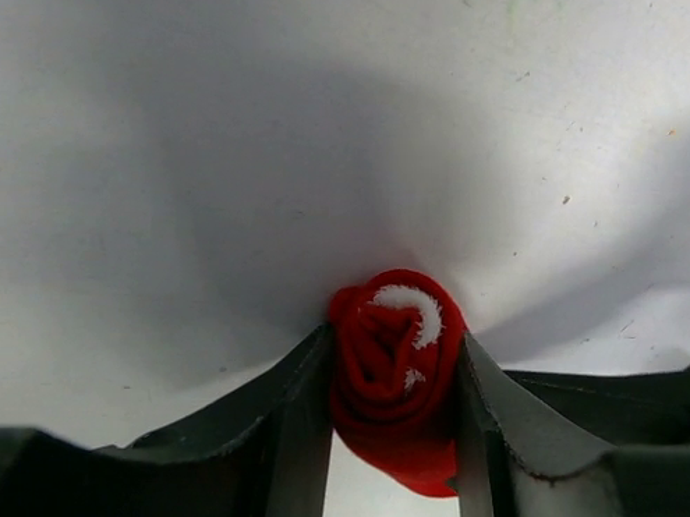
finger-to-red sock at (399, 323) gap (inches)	0.6
